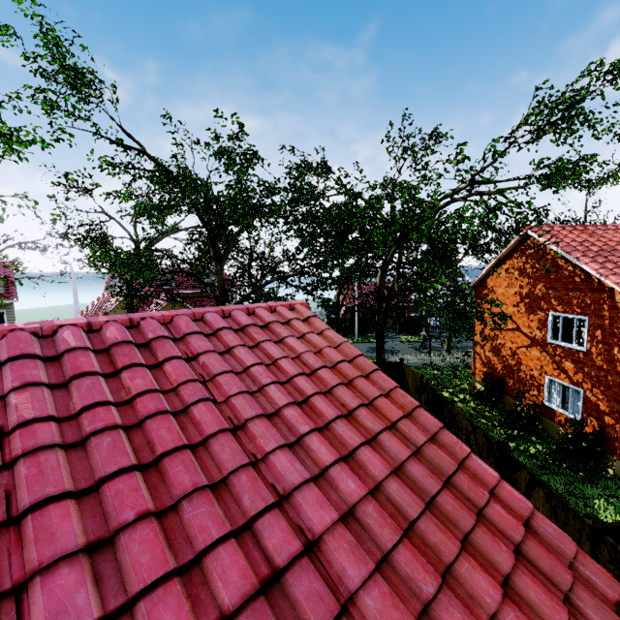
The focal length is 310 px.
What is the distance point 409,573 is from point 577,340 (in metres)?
14.5

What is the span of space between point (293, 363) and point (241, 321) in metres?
1.36

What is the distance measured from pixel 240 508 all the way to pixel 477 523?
115 inches

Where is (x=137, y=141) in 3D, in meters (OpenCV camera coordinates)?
(-7.50, -7.29, 13.45)

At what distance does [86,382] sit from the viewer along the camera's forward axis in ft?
11.5

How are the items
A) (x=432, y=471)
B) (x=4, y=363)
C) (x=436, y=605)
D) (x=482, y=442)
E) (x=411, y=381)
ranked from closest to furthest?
(x=436, y=605)
(x=4, y=363)
(x=432, y=471)
(x=482, y=442)
(x=411, y=381)

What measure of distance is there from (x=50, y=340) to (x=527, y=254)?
1890cm

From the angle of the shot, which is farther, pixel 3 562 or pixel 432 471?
pixel 432 471

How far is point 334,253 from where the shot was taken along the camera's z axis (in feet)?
46.0

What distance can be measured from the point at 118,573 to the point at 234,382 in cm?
223

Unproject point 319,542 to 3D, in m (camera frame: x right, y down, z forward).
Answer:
(0.09, 2.28, 3.03)

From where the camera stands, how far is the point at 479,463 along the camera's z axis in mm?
4707

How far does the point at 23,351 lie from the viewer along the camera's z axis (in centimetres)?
357

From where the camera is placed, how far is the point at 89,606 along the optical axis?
2090 millimetres

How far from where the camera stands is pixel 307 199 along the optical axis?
774 inches

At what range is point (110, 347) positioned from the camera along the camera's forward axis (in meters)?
4.17

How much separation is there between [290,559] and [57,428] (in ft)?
8.31

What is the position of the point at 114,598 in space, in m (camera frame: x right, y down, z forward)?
(-1.40, 2.07, 2.22)

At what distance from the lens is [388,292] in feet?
44.5

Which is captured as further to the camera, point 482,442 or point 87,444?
point 482,442

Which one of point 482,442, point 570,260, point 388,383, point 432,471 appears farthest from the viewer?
point 570,260

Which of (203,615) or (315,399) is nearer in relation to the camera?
(203,615)

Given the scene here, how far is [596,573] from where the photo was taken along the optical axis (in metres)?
3.80
